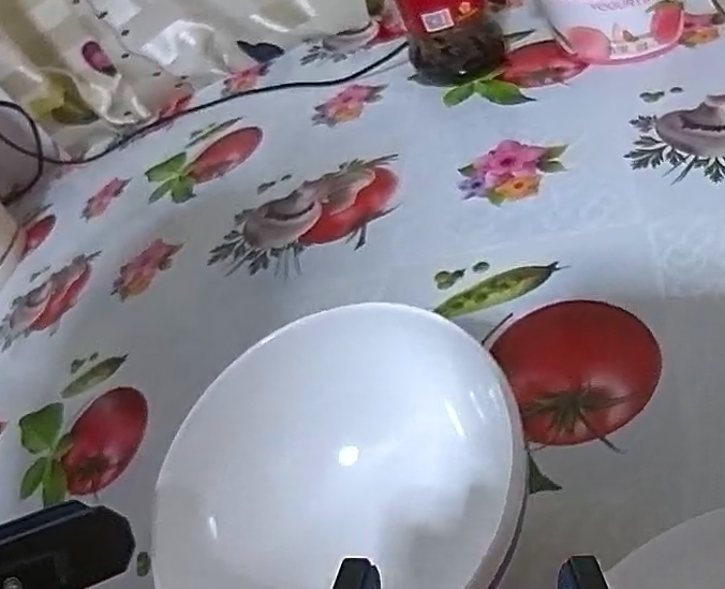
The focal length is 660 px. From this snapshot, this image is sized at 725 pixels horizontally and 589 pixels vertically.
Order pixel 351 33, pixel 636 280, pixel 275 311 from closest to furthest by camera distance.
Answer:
1. pixel 636 280
2. pixel 275 311
3. pixel 351 33

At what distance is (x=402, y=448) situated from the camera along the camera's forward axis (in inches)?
7.55

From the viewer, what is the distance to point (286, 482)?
0.651 feet

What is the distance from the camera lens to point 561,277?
27.0cm

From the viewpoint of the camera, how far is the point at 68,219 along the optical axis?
0.579 meters

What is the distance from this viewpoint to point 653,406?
211 millimetres

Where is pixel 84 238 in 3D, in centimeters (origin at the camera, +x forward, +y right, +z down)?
(52.7, -23.7, -5.4)

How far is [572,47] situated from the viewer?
386 millimetres

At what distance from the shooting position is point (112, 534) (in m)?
0.159

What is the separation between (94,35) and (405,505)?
0.549 metres

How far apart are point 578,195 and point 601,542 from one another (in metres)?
0.173

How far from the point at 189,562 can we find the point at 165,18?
51.1 centimetres

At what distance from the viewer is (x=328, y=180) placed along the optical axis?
0.403 m

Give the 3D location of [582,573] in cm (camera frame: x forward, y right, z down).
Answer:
(10.0, 3.7, 4.7)

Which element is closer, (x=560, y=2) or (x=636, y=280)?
(x=636, y=280)

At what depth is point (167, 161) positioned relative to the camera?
0.550 metres

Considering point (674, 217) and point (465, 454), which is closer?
point (465, 454)

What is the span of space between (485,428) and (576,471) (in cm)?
6.6

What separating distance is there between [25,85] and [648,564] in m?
0.661

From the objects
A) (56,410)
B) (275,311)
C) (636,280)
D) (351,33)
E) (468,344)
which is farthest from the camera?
(351,33)

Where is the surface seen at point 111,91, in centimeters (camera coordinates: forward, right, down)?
(63.6, -26.6, -21.8)

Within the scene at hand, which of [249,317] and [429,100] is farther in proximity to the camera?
[429,100]

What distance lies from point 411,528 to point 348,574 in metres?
0.082
